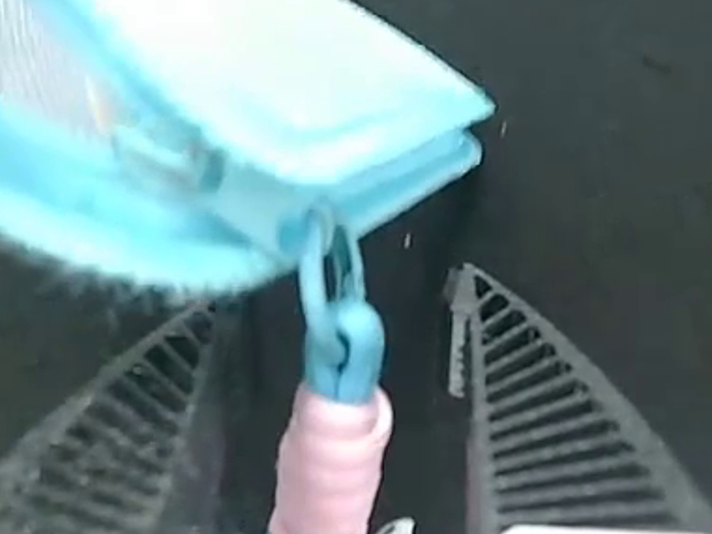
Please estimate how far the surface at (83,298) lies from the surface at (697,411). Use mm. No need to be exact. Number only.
170

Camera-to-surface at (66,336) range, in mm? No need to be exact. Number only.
215

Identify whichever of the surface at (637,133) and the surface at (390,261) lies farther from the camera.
surface at (637,133)

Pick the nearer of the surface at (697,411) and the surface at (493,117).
surface at (697,411)

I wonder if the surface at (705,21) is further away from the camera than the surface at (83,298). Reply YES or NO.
YES

